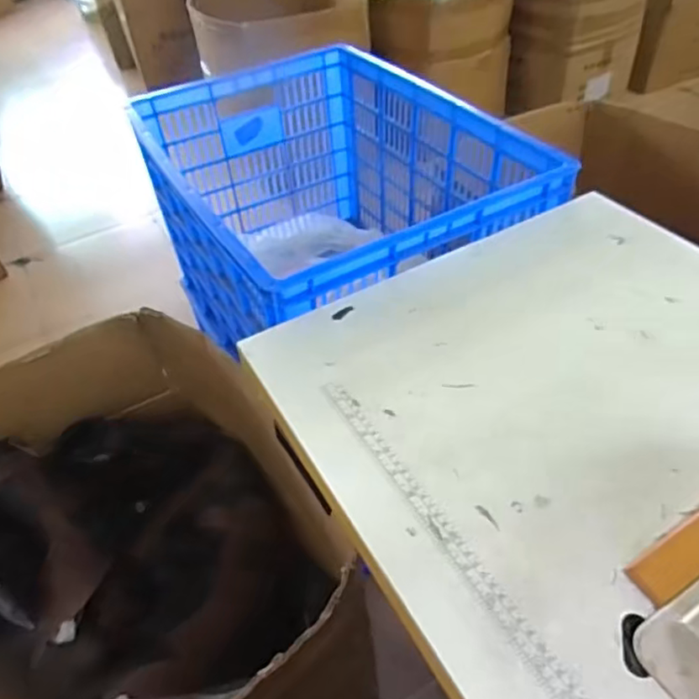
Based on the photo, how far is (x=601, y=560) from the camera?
457 mm

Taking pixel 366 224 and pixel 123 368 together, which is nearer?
pixel 123 368

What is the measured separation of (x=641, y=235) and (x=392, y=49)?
5.962 ft

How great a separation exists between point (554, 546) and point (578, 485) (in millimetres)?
64

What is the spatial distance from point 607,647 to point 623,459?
0.168m

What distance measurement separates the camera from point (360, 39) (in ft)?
7.302

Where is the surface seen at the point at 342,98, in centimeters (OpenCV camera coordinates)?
(-1.6, -55.2, 129.5)

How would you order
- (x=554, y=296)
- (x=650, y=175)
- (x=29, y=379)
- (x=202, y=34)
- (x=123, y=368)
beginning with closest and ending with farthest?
(x=554, y=296)
(x=29, y=379)
(x=123, y=368)
(x=650, y=175)
(x=202, y=34)

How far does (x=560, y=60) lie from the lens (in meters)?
2.533

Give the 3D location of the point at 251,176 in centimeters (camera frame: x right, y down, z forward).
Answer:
(-21.7, -38.5, 130.6)

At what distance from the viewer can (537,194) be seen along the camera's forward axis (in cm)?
80.4

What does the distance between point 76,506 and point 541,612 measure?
2.770 ft

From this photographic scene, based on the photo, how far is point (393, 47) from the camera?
2.240 meters

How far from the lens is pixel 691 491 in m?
0.492

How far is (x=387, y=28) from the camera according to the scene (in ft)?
7.205

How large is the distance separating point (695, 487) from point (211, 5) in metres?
2.551

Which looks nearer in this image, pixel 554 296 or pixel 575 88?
pixel 554 296

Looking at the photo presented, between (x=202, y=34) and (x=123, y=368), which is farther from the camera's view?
(x=202, y=34)

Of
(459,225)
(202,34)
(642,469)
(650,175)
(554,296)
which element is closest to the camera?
(642,469)

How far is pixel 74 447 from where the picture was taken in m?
1.016

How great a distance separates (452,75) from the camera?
2321 millimetres

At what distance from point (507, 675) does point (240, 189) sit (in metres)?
1.128

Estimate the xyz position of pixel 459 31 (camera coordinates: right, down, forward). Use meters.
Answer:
(0.413, -1.197, 2.217)
